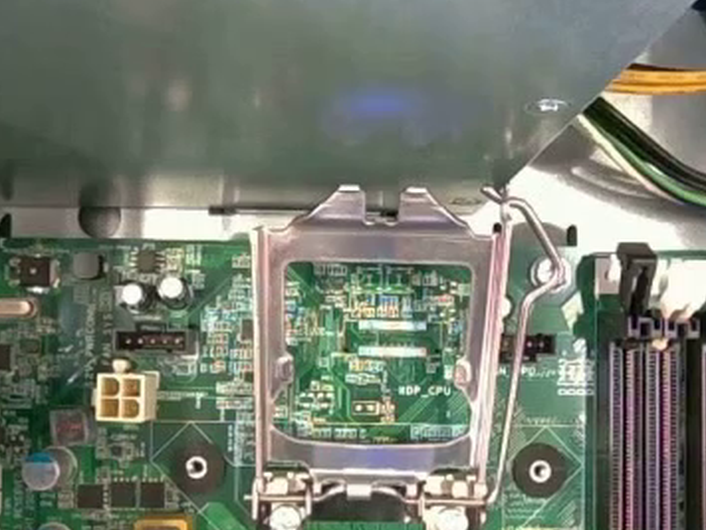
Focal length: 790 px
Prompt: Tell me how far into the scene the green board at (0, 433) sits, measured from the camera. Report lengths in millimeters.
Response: I'd estimate 166 mm.

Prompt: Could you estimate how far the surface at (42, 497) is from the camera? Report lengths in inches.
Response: Roughly 6.5 in from the viewpoint.

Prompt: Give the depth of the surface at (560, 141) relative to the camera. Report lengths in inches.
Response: Depth: 7.5 in.

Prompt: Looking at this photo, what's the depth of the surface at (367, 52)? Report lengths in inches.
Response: It's about 3.7 in away.

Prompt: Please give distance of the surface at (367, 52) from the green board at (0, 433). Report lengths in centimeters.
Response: roughly 12.3 cm

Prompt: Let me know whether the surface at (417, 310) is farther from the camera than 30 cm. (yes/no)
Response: no

